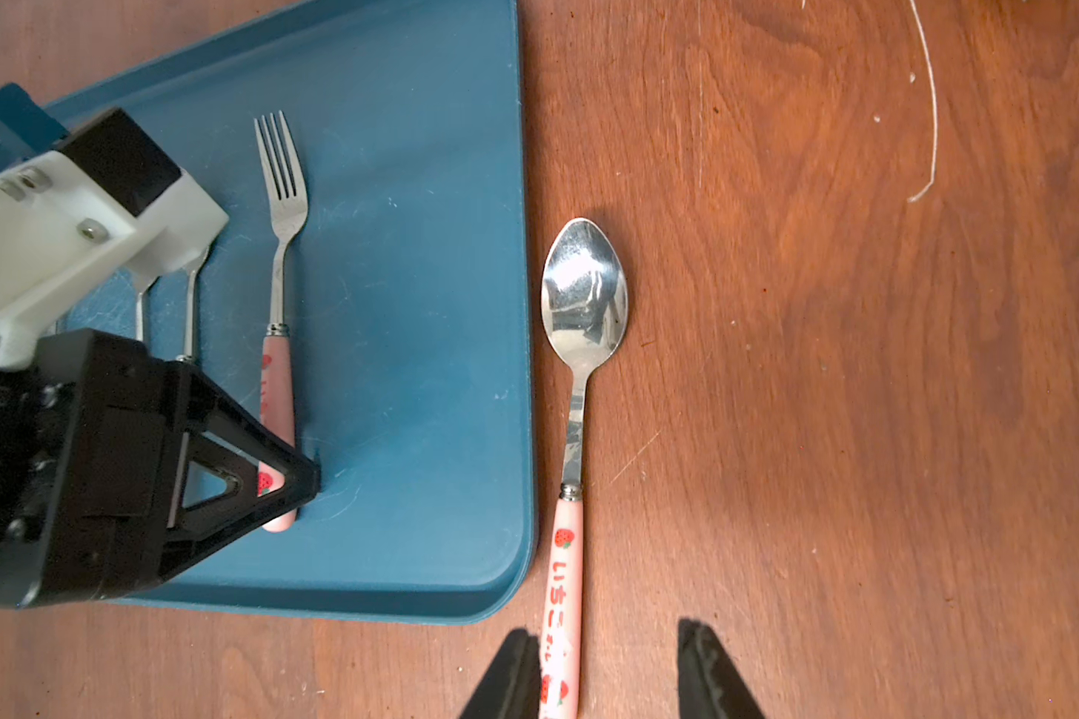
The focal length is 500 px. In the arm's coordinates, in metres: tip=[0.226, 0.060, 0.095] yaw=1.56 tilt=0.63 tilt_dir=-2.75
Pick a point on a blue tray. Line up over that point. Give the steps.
Blue tray: pixel (387, 62)
Going straight down, the gripper lands at: (682, 557)
Gap right in the image ≈ -0.134 m
Gap up in the image ≈ 0.198 m
Image right, in the arm's axes = (cos(yaw), sin(yaw)) = (cos(1.56), sin(1.56)) = (0.011, 1.000)
Image up, in the arm's axes = (-sin(yaw), cos(yaw)) = (-1.000, 0.011)
Move = gap right * image right + gap up * image up = -0.134 * (0.011, 1.000) + 0.198 * (-1.000, 0.011) = (-0.199, -0.132) m
Target = tip + move = (0.226, 0.060) + (-0.199, -0.132) = (0.027, -0.072) m
Length of the move = sqrt((-0.199)^2 + (-0.132)^2) = 0.239 m
Already lined up (within 0.02 m)? 0.239 >= 0.02, so no
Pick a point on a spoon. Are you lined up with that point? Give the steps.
Spoon: pixel (585, 285)
Going straight down, the gripper lands at: (682, 557)
Gap right in the image ≈ -0.031 m
Gap up in the image ≈ 0.089 m
Image right, in the arm's axes = (cos(yaw), sin(yaw)) = (cos(1.56), sin(1.56)) = (0.011, 1.000)
Image up, in the arm's axes = (-sin(yaw), cos(yaw)) = (-1.000, 0.011)
Move = gap right * image right + gap up * image up = -0.031 * (0.011, 1.000) + 0.089 * (-1.000, 0.011) = (-0.089, -0.030) m
Target = tip + move = (0.226, 0.060) + (-0.089, -0.030) = (0.137, 0.030) m
Length of the move = sqrt((-0.089)^2 + (-0.030)^2) = 0.094 m
Lined up (within 0.02 m)? 0.094 >= 0.02, so no
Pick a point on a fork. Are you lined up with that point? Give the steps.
Fork: pixel (284, 176)
Going straight down, the gripper lands at: (682, 557)
Gap right in the image ≈ -0.192 m
Gap up in the image ≈ 0.154 m
Image right, in the arm's axes = (cos(yaw), sin(yaw)) = (cos(1.56), sin(1.56)) = (0.011, 1.000)
Image up, in the arm's axes = (-sin(yaw), cos(yaw)) = (-1.000, 0.011)
Move = gap right * image right + gap up * image up = -0.192 * (0.011, 1.000) + 0.154 * (-1.000, 0.011) = (-0.156, -0.190) m
Target = tip + move = (0.226, 0.060) + (-0.156, -0.190) = (0.070, -0.130) m
Length of the move = sqrt((-0.156)^2 + (-0.190)^2) = 0.246 m
Lined up (within 0.02 m)? 0.246 >= 0.02, so no
